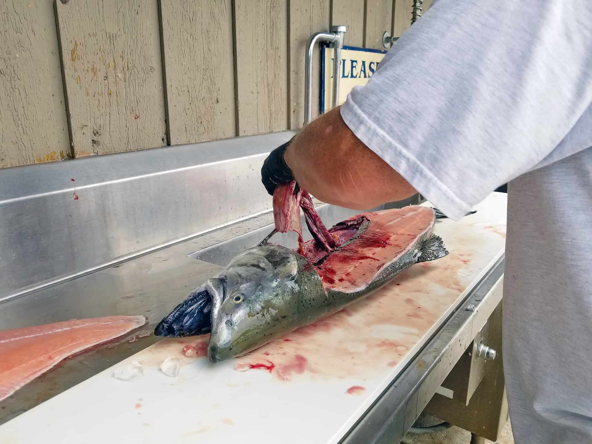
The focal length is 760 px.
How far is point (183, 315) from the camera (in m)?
1.434
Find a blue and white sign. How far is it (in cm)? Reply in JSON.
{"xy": [348, 71], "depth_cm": 275.3}
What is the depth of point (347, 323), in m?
1.586
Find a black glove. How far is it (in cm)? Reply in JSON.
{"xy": [276, 169], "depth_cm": 158.0}
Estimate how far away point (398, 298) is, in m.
1.704
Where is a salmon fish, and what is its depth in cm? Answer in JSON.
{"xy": [303, 279], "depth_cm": 153.0}
